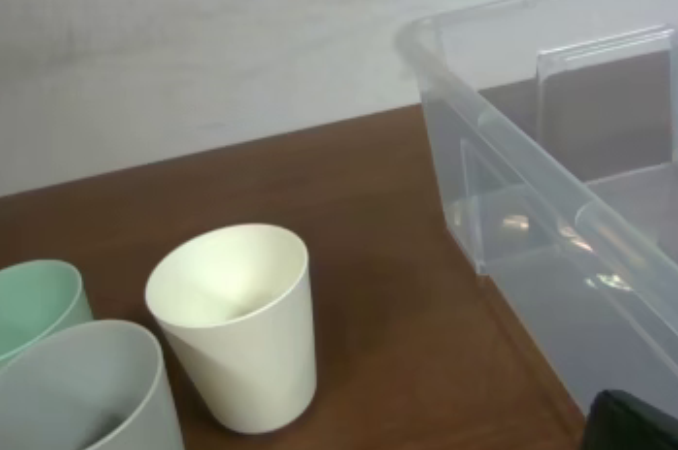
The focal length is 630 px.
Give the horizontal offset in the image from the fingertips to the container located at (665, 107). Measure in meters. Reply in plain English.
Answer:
The lateral shift required before the jaws line up with the container located at (665, 107) is 0.247 meters right.
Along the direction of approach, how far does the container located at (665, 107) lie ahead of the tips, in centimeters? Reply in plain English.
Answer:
Ignoring sideways offset, the container located at (665, 107) is ahead of the fingertips along the approach axis by 32.9 centimeters.
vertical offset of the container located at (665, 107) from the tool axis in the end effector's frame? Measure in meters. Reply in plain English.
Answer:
In the gripper's own frame, the vertical correction needed to align with the container located at (665, 107) is 0.052 meters down.
